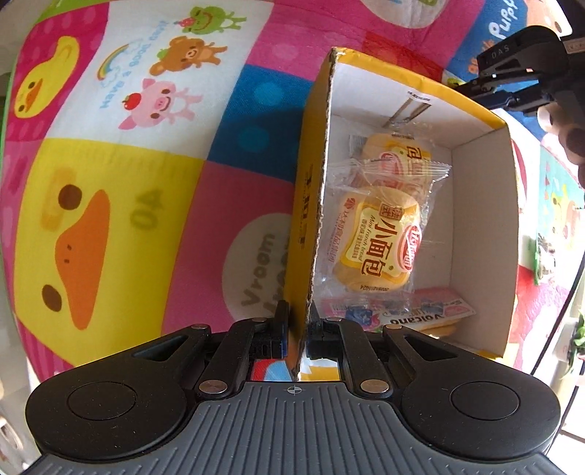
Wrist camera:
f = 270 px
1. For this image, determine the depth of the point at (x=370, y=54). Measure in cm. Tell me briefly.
The point at (x=370, y=54) appears at a camera distance of 22 cm.
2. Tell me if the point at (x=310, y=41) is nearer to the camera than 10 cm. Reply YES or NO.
NO
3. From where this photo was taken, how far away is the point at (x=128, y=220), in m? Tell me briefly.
The distance from the camera to the point at (x=128, y=220) is 0.17 m.
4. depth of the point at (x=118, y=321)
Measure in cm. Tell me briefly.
The z-distance from the camera to the point at (x=118, y=321) is 17 cm.
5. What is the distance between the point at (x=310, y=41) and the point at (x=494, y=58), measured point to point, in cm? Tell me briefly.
The 3D distance between the point at (x=310, y=41) and the point at (x=494, y=58) comes to 17 cm.
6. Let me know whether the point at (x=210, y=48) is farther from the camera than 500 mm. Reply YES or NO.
NO
